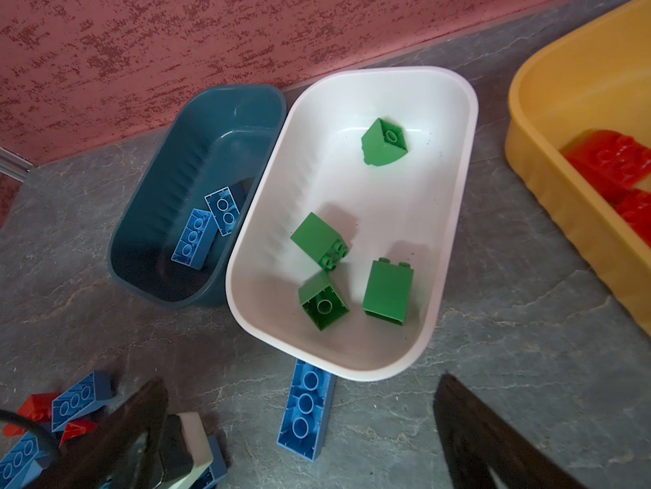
Question: After a quarter turn to the right, which edge would the oblong blue lego located at <88, 396> be closer to, the top or bottom?
A. top
B. bottom
Answer: A

Question: Which word, right or left, makes 'the oblong blue lego located at <88, 396> is not to the ___ of the gripper' true from the camera's view?
A. left
B. right
Answer: B

